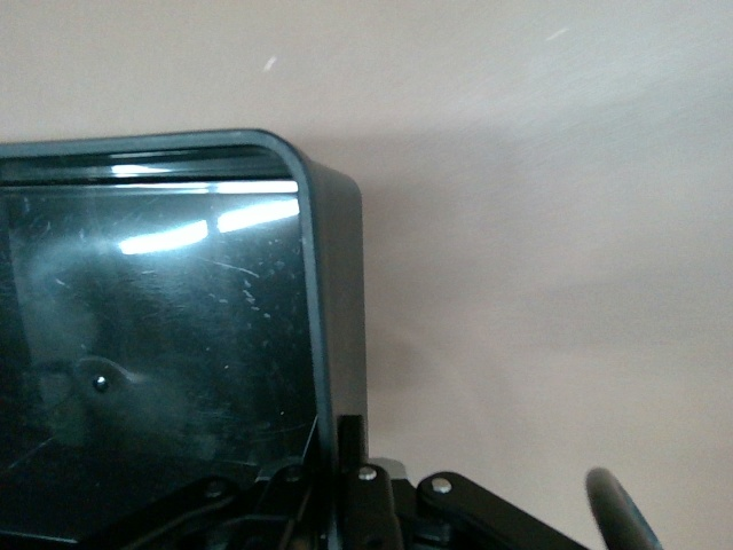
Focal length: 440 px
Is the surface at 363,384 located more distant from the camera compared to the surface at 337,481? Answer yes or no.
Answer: Yes.
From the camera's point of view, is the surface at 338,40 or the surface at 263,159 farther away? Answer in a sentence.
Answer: That's the surface at 338,40.
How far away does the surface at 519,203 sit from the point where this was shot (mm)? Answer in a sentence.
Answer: It's about 226 mm away.
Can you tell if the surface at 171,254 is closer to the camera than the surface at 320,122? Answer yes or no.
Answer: Yes.
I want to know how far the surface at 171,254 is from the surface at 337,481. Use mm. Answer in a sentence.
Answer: They're about 124 mm apart.
